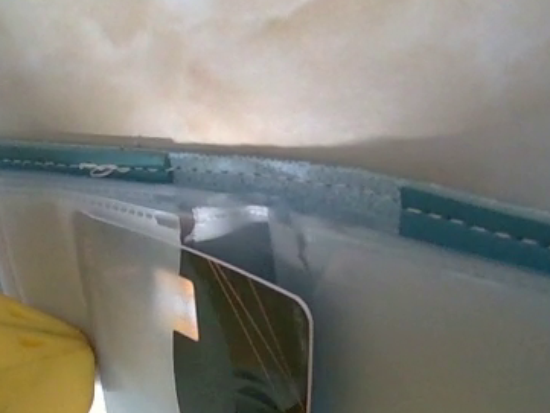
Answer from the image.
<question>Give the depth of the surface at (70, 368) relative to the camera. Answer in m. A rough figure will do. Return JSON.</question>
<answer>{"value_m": 0.11}</answer>
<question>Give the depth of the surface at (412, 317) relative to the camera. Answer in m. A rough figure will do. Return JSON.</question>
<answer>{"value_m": 0.09}</answer>
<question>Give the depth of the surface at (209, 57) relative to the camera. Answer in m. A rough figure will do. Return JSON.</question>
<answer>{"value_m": 0.09}</answer>
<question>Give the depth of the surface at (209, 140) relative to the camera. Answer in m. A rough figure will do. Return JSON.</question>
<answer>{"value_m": 0.10}</answer>
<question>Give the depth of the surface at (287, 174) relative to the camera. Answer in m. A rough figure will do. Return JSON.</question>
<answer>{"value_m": 0.09}</answer>
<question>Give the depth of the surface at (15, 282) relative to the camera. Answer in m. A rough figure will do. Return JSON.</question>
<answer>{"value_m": 0.13}</answer>
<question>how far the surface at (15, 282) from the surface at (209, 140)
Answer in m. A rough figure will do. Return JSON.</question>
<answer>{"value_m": 0.06}</answer>
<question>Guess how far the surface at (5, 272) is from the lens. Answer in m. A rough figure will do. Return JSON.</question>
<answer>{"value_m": 0.13}</answer>
